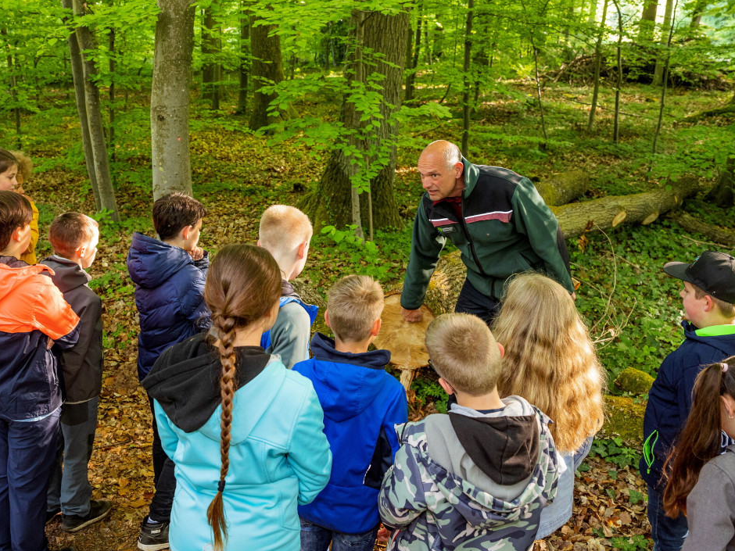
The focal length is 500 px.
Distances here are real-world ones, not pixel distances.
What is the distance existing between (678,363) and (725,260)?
22.0 inches

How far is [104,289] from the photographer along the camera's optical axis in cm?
606

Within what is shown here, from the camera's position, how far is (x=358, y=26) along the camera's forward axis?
17.1ft

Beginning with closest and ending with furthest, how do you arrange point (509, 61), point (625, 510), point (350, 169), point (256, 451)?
1. point (256, 451)
2. point (625, 510)
3. point (350, 169)
4. point (509, 61)

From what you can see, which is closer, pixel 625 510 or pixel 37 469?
pixel 37 469

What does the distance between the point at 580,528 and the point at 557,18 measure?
836 cm

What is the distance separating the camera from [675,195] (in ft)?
29.1

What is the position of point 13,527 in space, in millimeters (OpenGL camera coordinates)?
(-1975, -1409, -2686)

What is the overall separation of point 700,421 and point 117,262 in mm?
6581

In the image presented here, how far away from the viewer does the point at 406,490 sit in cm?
187

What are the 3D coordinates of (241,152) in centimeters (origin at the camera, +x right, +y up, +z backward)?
(-270, 263, -1064)

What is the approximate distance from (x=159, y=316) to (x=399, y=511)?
6.02ft

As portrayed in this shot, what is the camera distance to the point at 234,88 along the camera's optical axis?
15.4 m

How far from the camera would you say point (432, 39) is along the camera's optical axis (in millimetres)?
12966

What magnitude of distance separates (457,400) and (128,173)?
26.5 feet

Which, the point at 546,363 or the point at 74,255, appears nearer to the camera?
the point at 546,363

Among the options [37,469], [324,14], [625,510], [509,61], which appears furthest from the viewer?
[509,61]

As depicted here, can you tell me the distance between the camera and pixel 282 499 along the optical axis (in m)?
1.83

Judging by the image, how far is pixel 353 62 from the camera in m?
5.15

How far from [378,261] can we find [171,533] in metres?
4.59

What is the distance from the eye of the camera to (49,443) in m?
2.75

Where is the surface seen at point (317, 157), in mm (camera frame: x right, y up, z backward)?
(-562, 1297, -5532)

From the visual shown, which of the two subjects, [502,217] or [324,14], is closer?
[502,217]
